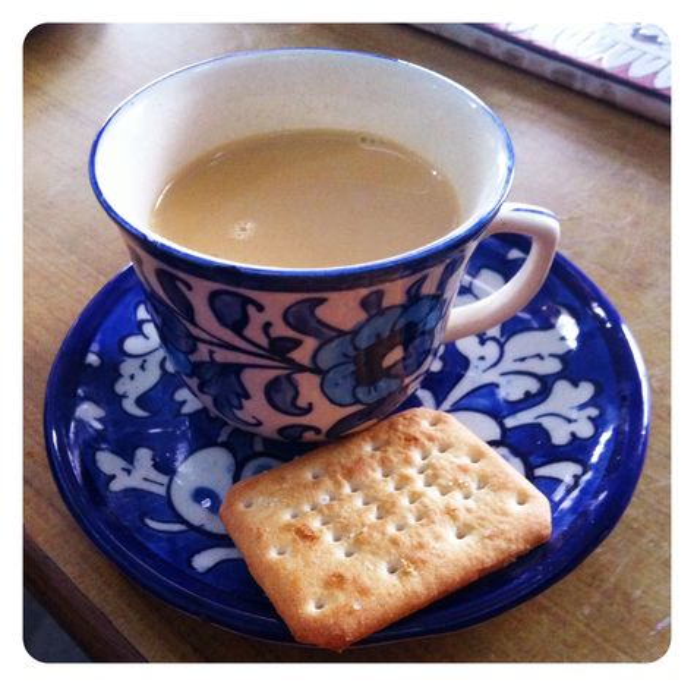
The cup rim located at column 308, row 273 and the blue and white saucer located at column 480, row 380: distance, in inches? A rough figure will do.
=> 3
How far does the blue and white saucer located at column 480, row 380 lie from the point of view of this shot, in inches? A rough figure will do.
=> 13
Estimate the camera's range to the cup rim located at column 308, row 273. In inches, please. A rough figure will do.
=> 10
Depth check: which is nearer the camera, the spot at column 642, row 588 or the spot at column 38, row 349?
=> spot at column 642, row 588
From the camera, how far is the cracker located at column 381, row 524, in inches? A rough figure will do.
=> 11
